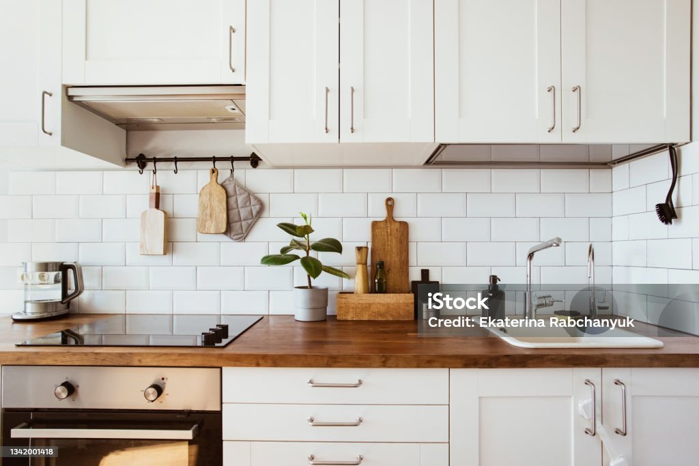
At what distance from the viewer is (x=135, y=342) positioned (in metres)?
1.27

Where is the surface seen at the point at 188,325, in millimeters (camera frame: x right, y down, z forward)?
(-626, 362, 1573)

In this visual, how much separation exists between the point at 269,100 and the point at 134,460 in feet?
3.99

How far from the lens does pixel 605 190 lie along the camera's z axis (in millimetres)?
1841

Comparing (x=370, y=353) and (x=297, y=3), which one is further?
(x=297, y=3)

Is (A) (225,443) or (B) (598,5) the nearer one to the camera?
(A) (225,443)

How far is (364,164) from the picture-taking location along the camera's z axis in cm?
180

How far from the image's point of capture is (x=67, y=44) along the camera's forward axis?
4.93 ft

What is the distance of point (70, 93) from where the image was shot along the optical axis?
1.52 meters

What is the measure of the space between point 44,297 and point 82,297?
0.16 metres

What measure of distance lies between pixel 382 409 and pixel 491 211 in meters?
1.05

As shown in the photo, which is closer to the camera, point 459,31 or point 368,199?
point 459,31

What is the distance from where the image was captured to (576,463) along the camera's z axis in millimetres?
1175

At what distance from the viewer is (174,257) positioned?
187 centimetres

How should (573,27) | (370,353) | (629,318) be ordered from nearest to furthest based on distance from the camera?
(370,353) < (573,27) < (629,318)

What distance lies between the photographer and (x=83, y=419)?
1.20 m

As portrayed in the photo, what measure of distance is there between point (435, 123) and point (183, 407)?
1.22 meters

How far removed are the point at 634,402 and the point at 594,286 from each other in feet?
1.97

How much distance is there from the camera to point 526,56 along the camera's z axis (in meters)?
1.44

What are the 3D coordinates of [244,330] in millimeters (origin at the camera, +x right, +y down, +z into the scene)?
(-386, 357, 1479)

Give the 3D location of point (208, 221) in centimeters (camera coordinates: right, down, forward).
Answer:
(-64, -5, 183)

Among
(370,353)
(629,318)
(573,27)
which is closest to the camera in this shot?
(370,353)

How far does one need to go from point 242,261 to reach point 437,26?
4.12 ft
